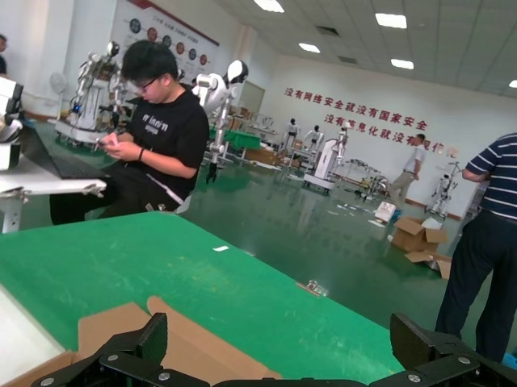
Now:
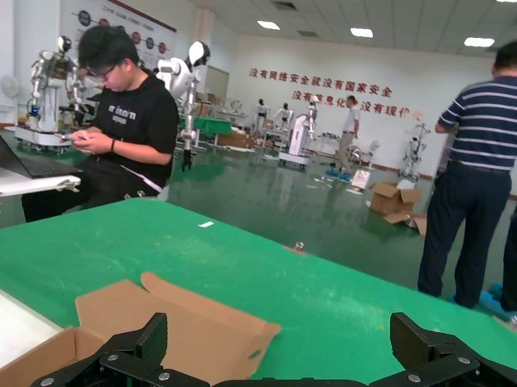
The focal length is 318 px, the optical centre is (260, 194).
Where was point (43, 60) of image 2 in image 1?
[91, 62]
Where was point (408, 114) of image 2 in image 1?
[442, 149]
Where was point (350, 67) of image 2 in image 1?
[387, 97]
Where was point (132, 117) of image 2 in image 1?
[164, 128]
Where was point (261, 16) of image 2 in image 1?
[303, 38]
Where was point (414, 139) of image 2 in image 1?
[446, 176]
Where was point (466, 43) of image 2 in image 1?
[511, 85]
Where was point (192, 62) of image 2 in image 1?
[230, 79]
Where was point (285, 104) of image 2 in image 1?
[316, 126]
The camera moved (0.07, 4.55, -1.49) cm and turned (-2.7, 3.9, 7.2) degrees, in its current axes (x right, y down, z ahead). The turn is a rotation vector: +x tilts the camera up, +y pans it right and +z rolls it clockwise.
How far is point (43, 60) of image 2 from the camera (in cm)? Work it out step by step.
Same point in image 1: (91, 62)
Lens distortion: small
Corrected for the turn = (91, 62) rotated by (2.7, -3.9, -7.2) degrees = (41, 63)
Shift in y = 63 - 60 = 3 px, too small to triangulate
Depth by eye ≈ 428.3 cm
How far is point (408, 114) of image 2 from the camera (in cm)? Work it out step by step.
Same point in image 1: (442, 149)
Lens distortion: small
Corrected for the turn = (442, 149) rotated by (2.7, -3.9, -7.2) degrees = (408, 115)
Shift in y = 115 - 114 = 1 px, too small to triangulate
Depth by eye ≈ 647.2 cm
